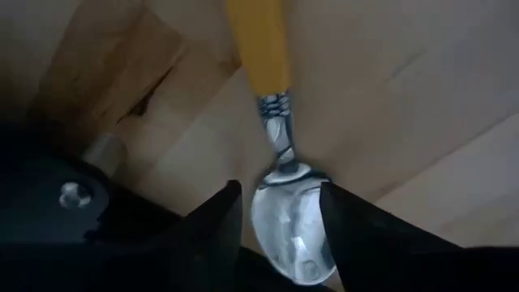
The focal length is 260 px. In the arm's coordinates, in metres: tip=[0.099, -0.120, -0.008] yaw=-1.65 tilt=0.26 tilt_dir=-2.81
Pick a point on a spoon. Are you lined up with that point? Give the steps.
Spoon: pixel (291, 223)
Spot straight below the gripper: (282, 181)
Error right in the image ≈ 0.003 m
Error up in the image ≈ -0.017 m
Image right, in the arm's axes = (cos(yaw), sin(yaw)) = (cos(-1.65), sin(-1.65)) = (-0.079, -0.997)
Image up, in the arm's axes = (-sin(yaw), cos(yaw)) = (0.997, -0.079)
Move = error right * image right + error up * image up = 0.003 * (-0.079, -0.997) + (-0.017) * (0.997, -0.079) = (-0.017, -0.002) m
New position = tip + move = (0.099, -0.120) + (-0.017, -0.002) = (0.082, -0.122) m
Distance to move = sqrt((-0.017)^2 + (-0.002)^2) = 0.017 m
Lined up (within 0.02 m)? 0.017 < 0.02, so yes
